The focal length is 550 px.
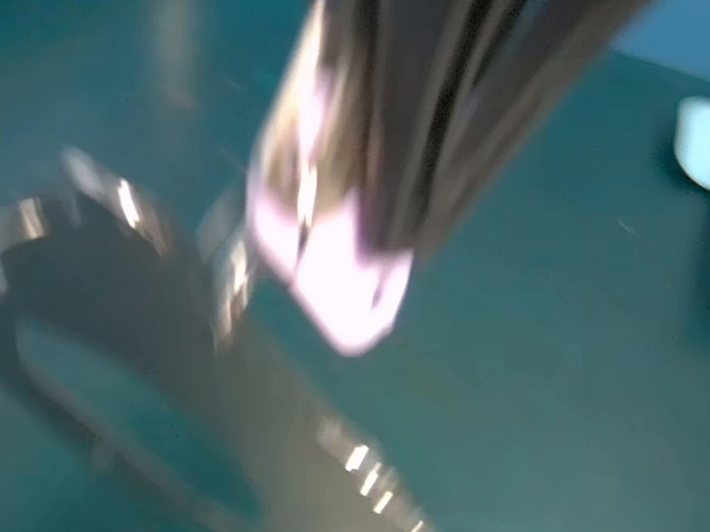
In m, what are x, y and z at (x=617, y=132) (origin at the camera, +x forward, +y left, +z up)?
(0.494, -0.175, 0.087)

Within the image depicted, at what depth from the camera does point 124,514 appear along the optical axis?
0.212 meters

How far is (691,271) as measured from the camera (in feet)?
1.341

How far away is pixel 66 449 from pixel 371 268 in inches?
7.56

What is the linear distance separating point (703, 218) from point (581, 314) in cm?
13.4

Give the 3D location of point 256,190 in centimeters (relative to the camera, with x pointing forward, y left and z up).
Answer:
(8.9, 1.6, 1.1)

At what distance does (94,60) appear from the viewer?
40.6 cm

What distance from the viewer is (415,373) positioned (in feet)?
0.994

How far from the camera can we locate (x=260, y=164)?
0.281 ft

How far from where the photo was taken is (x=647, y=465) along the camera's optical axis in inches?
12.15

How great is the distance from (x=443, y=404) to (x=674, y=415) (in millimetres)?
115

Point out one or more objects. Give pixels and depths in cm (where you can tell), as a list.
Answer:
- key (329, 253): 9.5 cm
- keyring (253, 398)

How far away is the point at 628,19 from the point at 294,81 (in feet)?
0.124

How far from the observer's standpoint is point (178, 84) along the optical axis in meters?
0.410

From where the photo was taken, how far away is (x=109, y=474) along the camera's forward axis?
220mm
